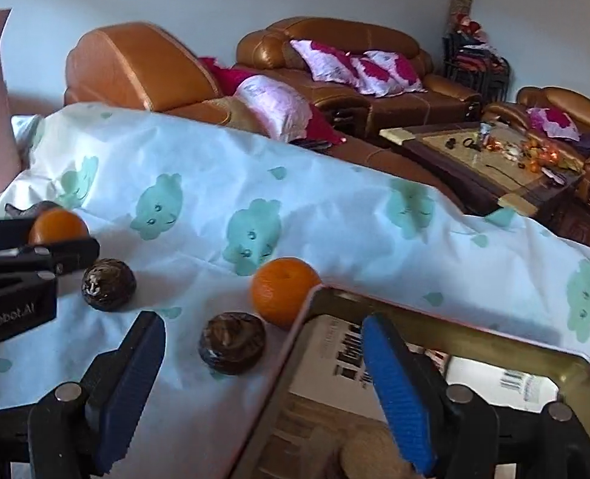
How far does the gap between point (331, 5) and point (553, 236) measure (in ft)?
10.181

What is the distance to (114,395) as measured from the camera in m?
0.073

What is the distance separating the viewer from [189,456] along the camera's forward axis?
0.159m

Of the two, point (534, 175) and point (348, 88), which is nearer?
point (534, 175)

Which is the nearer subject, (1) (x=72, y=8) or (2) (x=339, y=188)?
(2) (x=339, y=188)

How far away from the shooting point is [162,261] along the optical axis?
27.3 cm

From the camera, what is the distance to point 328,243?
0.282 metres

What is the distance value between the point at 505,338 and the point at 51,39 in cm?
244.6

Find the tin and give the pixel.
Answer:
(587,371)

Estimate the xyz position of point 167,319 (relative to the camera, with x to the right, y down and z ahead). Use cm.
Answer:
(-8.1, 5.3, 22.8)

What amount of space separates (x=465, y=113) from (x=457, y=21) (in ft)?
4.519

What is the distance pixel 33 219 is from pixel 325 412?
19.8cm

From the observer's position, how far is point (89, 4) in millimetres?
1648

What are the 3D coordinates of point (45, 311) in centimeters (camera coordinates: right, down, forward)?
(-9.0, 2.8, 11.3)

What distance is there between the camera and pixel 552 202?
1.424m

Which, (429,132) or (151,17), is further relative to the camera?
(151,17)

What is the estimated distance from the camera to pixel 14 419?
0.060 meters

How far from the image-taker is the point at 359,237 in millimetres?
277
